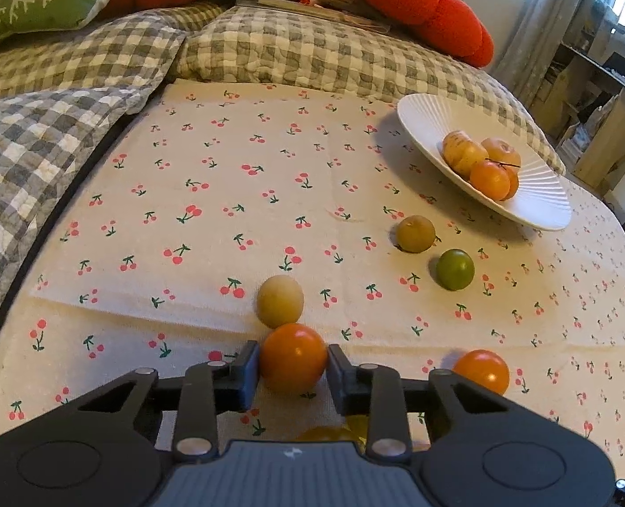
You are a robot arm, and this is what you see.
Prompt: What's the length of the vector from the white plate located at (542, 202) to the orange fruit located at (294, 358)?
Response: Approx. 31.6cm

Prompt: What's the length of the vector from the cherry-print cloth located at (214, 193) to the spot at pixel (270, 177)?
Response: Approx. 4.7cm

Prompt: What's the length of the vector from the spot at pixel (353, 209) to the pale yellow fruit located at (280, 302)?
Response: Approx. 11.2cm

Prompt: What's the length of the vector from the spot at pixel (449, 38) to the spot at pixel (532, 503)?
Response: Approx. 57.4cm

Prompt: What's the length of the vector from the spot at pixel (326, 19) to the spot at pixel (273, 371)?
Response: Approx. 49.6cm

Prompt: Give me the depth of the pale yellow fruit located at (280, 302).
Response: Approx. 16.7cm

